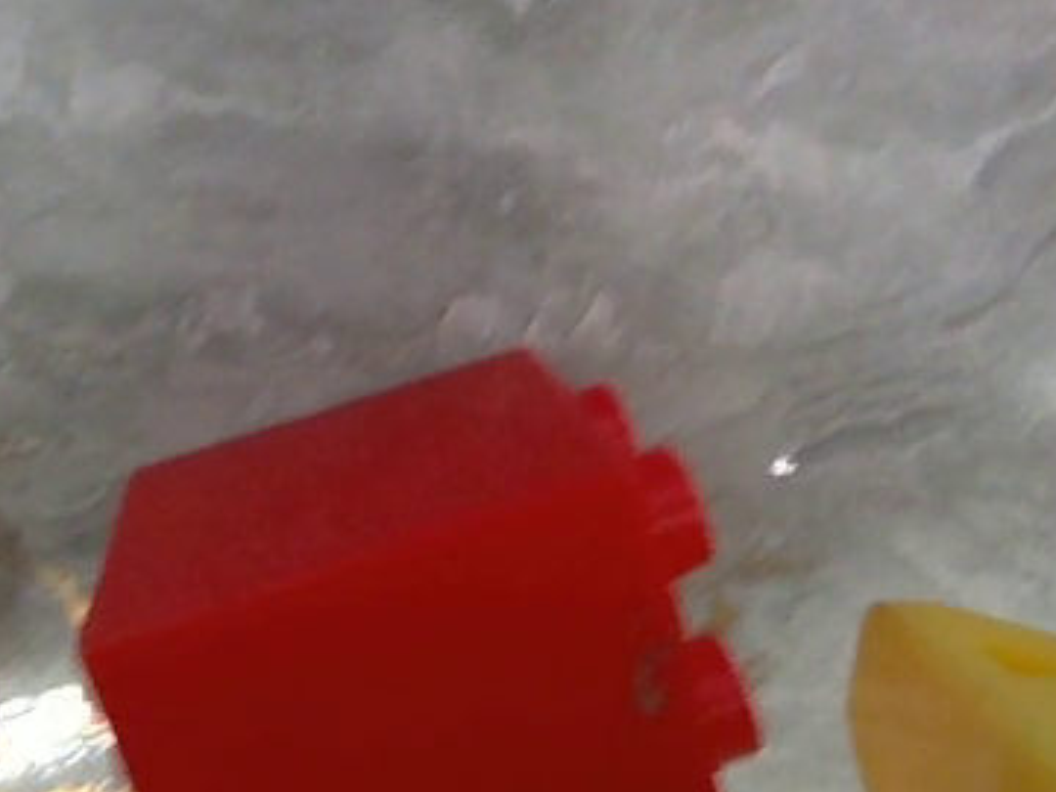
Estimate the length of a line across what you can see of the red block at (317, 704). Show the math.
Actual size ≈ 3.7 cm
Endpoints: (126, 765), (669, 594)
Apparent size = √((669 − 126)² + (765 − 594)²) = 569 px
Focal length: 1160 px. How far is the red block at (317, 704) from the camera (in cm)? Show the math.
Distance from the camera = focal length × actual size ÷ apparent size = 1160 × 3.7 ÷ 569 = 7.5 cm
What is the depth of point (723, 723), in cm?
8.0
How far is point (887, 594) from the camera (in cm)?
11.4
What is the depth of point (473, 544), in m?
0.074
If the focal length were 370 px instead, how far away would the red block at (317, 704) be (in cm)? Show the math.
Distance from the camera = focal length × actual size ÷ apparent size = 370 × 3.7 ÷ 569 = 2.4 cm
